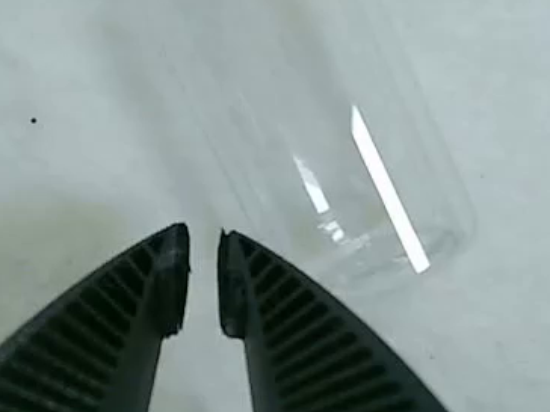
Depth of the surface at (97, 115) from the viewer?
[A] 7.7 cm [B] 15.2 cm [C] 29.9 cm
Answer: [B] 15.2 cm
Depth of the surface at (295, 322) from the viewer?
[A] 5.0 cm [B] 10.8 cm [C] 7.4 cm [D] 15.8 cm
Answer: [B] 10.8 cm
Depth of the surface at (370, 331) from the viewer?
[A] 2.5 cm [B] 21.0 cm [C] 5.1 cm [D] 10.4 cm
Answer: [D] 10.4 cm
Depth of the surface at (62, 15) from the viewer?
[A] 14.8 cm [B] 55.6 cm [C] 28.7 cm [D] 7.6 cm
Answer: [A] 14.8 cm
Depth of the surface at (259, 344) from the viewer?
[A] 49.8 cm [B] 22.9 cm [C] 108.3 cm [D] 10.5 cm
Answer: [D] 10.5 cm
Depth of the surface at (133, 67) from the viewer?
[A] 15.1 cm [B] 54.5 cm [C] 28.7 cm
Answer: [A] 15.1 cm
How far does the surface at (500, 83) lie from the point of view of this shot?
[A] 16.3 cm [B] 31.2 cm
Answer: [A] 16.3 cm
